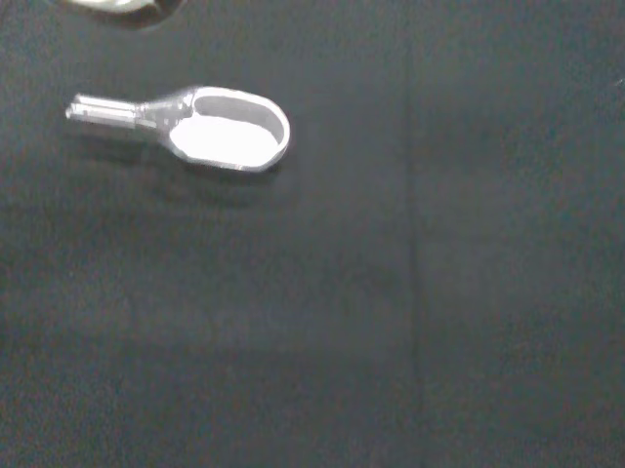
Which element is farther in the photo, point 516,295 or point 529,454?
point 516,295

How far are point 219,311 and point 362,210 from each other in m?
0.082

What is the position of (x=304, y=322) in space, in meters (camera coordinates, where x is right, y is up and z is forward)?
(-0.005, -0.037, 0.251)

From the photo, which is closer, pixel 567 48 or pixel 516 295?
pixel 516 295

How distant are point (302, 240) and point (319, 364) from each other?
5.8cm

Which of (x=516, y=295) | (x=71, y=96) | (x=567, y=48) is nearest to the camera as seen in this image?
(x=516, y=295)

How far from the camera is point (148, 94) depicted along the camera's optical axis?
304mm

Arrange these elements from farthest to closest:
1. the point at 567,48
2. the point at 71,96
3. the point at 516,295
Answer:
the point at 567,48
the point at 71,96
the point at 516,295

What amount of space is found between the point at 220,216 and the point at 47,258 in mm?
75

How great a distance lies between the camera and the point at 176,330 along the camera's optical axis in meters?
0.246

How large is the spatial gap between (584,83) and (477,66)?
5.8 cm

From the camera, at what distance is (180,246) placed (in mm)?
264

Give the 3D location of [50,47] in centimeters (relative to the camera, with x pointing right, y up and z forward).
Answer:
(-13.9, 9.9, 31.6)

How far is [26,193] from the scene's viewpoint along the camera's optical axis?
0.273 meters

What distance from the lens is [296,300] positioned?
25.5cm

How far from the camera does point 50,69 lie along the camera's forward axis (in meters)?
0.309

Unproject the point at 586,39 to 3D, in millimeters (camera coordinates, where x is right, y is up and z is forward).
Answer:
(154, 112, 343)

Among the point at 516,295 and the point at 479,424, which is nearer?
the point at 479,424

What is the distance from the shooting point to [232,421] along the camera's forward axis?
0.753 ft

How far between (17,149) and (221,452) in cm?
17.2

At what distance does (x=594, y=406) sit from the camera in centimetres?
24.1

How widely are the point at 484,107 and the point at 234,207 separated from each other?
14.2cm

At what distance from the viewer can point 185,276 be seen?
0.258m
